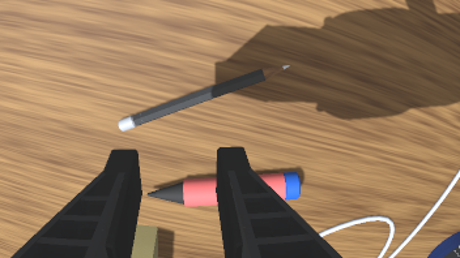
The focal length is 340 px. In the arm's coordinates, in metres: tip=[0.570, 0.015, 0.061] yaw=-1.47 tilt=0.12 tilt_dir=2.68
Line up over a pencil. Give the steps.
Pencil: pixel (199, 97)
Where the gripper would land: (191, 71)
Error right in the picture ~ 0.004 m
Error up in the picture ~ -0.012 m
Picture right, in the arm's axes = (cos(yaw), sin(yaw)) = (cos(-1.47), sin(-1.47)) = (0.101, -0.995)
Picture up, in the arm's axes = (-sin(yaw), cos(yaw)) = (0.995, 0.101)
Move = error right * picture right + error up * picture up = 0.004 * (0.101, -0.995) + (-0.012) * (0.995, 0.101) = (-0.012, -0.005) m
New position = tip + move = (0.570, 0.015) + (-0.012, -0.005) = (0.558, 0.010) m
Distance to move = sqrt((-0.012)**2 + (-0.005)**2) = 0.013 m
Lined up to begin with (within 0.02 m)? 0.013 < 0.02, so yes
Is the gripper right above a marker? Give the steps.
Marker: pixel (205, 189)
Where the gripper would land: (191, 71)
Error right in the picture ~ 0.008 m
Error up in the picture ~ -0.069 m
Picture right, in the arm's axes = (cos(yaw), sin(yaw)) = (cos(-1.47), sin(-1.47)) = (0.101, -0.995)
Picture up, in the arm's axes = (-sin(yaw), cos(yaw)) = (0.995, 0.101)
Move = error right * picture right + error up * picture up = 0.008 * (0.101, -0.995) + (-0.069) * (0.995, 0.101) = (-0.068, -0.015) m
New position = tip + move = (0.570, 0.015) + (-0.068, -0.015) = (0.502, 0.000) m
Distance to move = sqrt((-0.068)**2 + (-0.015)**2) = 0.070 m
Lined up (within 0.02 m)? 0.070 >= 0.02, so no
